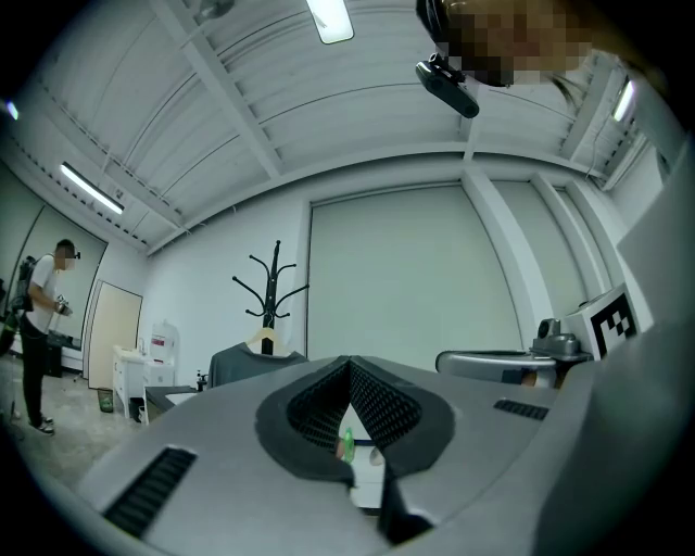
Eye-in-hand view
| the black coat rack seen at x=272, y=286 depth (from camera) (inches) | 32.8 |
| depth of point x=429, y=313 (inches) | 41.4 |
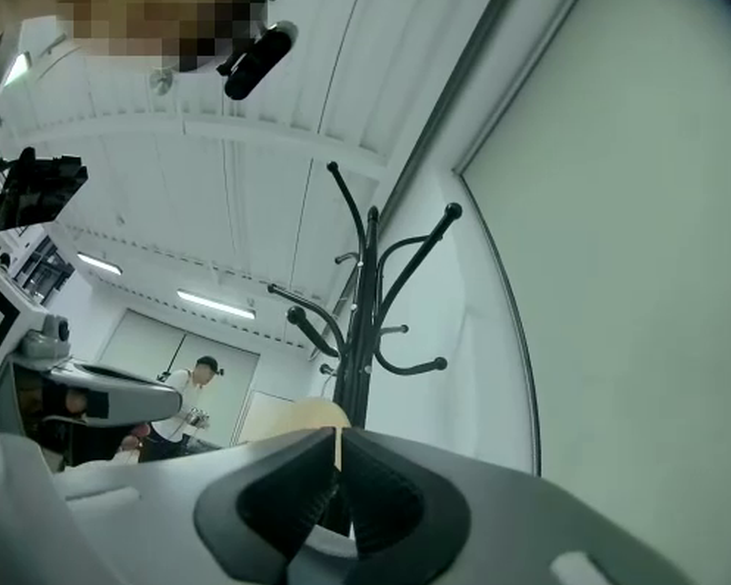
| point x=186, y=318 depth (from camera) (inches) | 152.9 |
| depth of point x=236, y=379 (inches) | 144.5 |
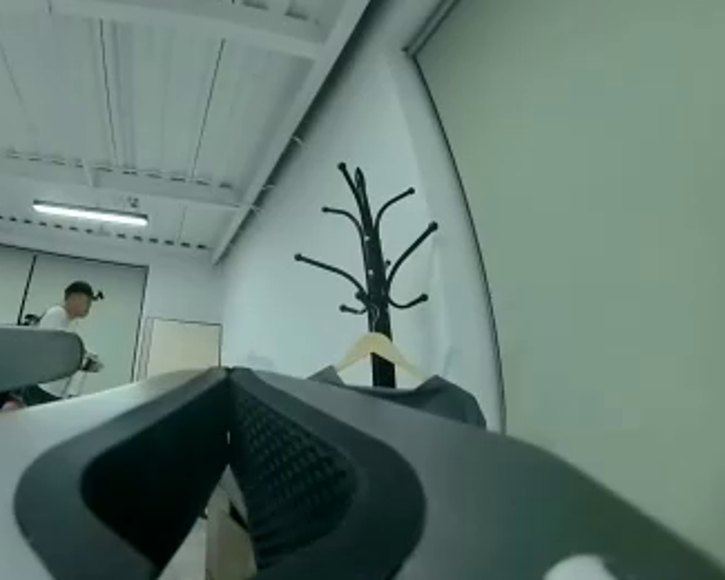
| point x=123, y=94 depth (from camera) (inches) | 63.5 |
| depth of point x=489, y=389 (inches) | 44.0 |
